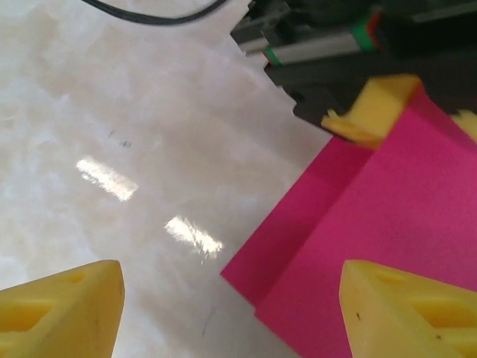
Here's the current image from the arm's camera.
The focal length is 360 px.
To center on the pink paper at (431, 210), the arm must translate right.
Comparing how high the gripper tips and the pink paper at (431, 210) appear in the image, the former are lower.
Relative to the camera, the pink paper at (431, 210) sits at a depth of 0.135 metres.
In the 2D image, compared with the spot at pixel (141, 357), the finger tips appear higher.
